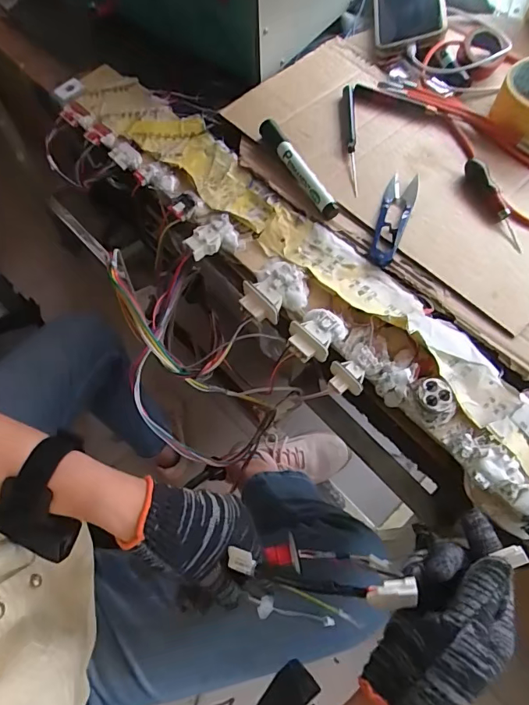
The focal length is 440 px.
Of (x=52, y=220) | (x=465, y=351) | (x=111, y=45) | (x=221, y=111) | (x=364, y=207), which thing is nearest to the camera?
(x=465, y=351)

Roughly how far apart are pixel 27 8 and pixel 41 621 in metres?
0.87

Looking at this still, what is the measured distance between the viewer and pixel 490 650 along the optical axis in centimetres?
27.7

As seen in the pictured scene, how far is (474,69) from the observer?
0.51 m

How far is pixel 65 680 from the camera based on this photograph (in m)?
0.31

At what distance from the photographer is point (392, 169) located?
465mm

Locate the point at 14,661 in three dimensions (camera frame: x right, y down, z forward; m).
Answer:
(-0.153, 0.189, 0.268)

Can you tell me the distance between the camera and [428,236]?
16.62 inches

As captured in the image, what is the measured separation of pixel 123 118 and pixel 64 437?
366 millimetres

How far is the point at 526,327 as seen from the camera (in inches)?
15.35

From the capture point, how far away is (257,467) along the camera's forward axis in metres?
0.77

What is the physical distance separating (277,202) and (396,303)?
15.7cm

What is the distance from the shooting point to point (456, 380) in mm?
365

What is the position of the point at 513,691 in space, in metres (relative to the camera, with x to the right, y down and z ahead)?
(0.543, 0.741, 0.960)

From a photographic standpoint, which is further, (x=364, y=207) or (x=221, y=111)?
(x=221, y=111)

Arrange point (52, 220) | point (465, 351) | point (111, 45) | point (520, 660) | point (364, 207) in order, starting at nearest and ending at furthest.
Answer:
point (465, 351) → point (364, 207) → point (111, 45) → point (520, 660) → point (52, 220)

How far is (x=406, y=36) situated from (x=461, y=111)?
14.2cm

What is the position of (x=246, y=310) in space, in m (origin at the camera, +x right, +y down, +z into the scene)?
(-0.015, -0.036, 0.377)

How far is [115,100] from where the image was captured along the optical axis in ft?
1.67

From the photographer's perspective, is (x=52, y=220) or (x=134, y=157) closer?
(x=134, y=157)

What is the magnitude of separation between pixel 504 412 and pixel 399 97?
0.38 m

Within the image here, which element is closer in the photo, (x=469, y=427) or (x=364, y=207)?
(x=469, y=427)

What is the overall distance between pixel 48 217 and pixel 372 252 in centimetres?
123.7
